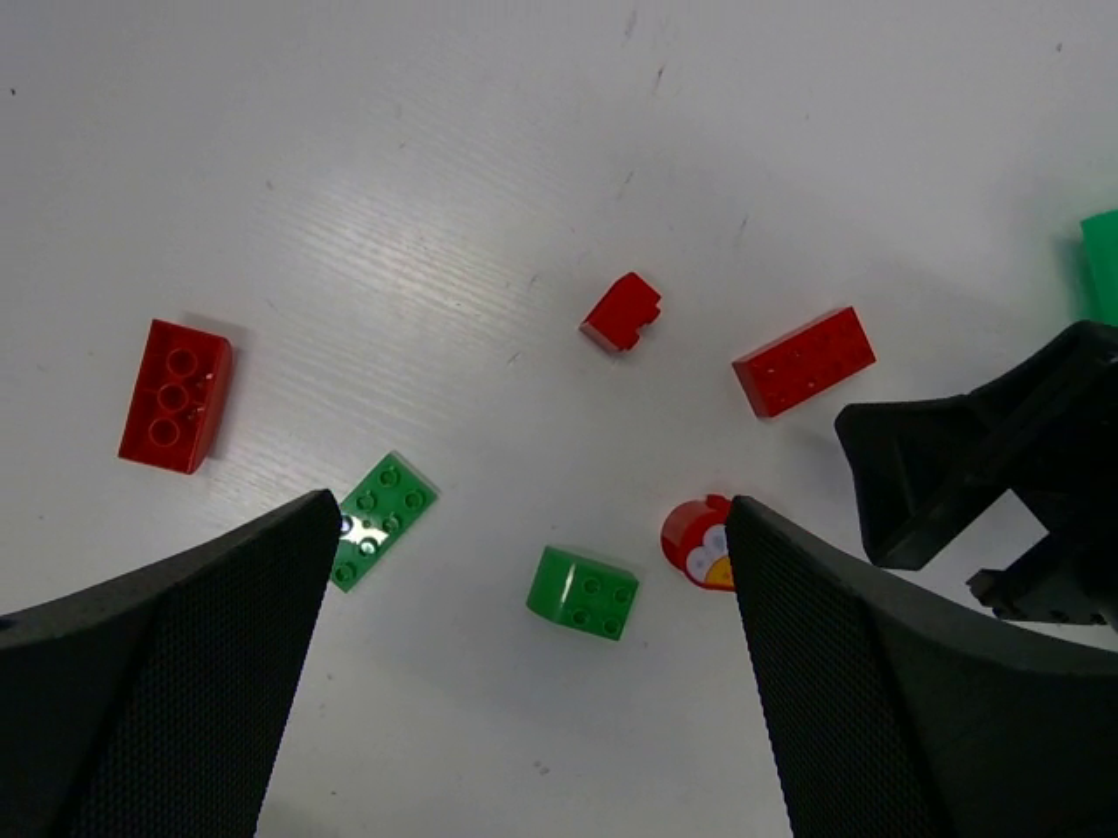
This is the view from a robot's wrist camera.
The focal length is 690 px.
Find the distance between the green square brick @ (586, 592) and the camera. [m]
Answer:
The depth is 0.33 m.
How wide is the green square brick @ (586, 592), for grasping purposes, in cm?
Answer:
Approximately 3 cm.
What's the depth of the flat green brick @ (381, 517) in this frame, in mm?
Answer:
I'd estimate 332 mm.
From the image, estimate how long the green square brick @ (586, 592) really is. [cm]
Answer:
I'd put the green square brick @ (586, 592) at 5 cm.
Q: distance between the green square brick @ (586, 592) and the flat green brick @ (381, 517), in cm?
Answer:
Somewhere around 11 cm.
